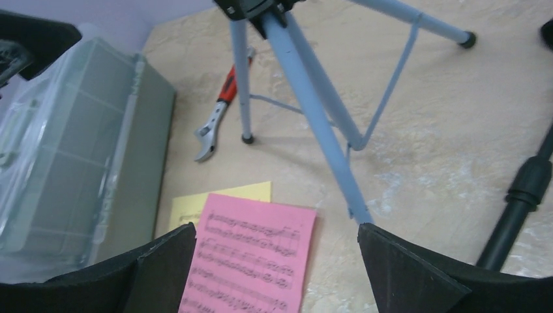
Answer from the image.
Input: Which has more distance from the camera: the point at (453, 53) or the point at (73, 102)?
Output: the point at (73, 102)
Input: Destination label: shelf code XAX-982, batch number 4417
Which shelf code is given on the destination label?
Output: XAX-982
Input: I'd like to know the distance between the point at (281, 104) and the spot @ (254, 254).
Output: 246 mm
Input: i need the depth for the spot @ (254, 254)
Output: 402 mm
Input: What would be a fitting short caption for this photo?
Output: Floor items seen from a gripper
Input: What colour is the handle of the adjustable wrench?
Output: Red and black
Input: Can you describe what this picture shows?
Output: A gripper's dark fingers frame a view of a pale floor with a light-blue metal stand, an adjustable wrench, flat pink and yellow items, a black pole and a clear plastic container at the left.
